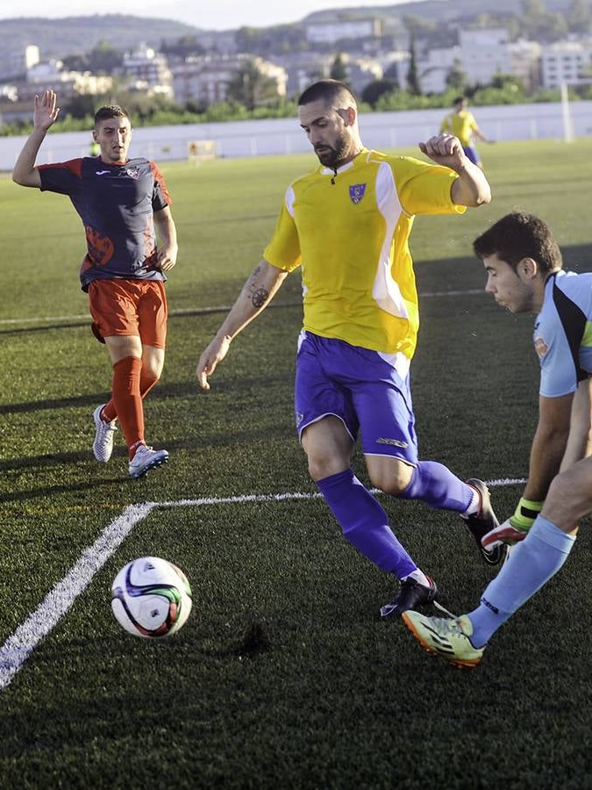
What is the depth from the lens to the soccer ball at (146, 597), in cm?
434.4
